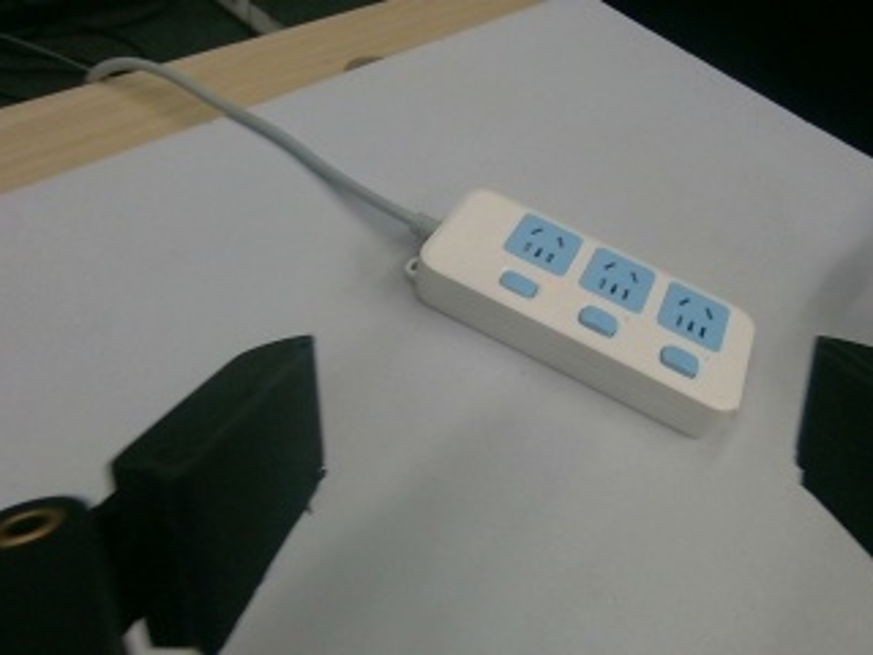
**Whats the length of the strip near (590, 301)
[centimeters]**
16.7 cm.

